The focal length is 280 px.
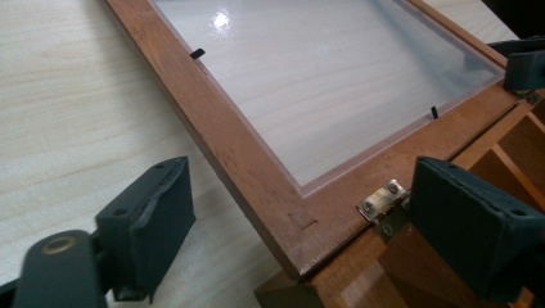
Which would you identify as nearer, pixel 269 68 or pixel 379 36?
pixel 269 68

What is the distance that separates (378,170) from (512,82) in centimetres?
15.4

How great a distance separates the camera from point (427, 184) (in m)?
0.079

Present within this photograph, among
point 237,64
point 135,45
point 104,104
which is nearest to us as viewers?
point 135,45

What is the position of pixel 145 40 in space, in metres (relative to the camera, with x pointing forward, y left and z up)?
(0.104, 0.047, 0.043)

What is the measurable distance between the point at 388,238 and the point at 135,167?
10.5cm

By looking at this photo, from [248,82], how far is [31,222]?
122 millimetres

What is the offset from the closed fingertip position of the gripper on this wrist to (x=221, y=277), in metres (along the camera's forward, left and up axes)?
(0.003, 0.031, -0.045)

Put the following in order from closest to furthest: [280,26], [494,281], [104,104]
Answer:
[494,281]
[104,104]
[280,26]

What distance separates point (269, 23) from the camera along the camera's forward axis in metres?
0.204

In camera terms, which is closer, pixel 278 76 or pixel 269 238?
pixel 269 238

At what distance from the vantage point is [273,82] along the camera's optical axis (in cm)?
17.8

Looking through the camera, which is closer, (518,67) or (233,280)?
(233,280)

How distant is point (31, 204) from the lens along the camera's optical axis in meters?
0.102

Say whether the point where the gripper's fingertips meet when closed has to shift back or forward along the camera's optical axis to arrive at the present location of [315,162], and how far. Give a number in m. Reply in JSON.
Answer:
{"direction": "forward", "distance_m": 0.049}

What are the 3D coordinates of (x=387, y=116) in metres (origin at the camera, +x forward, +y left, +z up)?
(0.206, -0.086, 0.028)

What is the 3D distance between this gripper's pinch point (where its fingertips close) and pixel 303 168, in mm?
44

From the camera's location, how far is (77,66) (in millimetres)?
134

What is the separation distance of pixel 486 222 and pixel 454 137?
7.9 cm

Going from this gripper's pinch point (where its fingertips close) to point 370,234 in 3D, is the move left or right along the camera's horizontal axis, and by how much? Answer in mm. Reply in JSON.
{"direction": "right", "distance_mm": 17}

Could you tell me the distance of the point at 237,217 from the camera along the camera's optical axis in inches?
5.09

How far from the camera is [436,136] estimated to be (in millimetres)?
123

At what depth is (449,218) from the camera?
0.234 feet

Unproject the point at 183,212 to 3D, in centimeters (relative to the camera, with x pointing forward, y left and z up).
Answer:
(8.9, 2.8, -1.9)

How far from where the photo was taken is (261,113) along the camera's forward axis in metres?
0.163

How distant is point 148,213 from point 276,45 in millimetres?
162

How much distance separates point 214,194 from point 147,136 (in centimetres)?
4.2
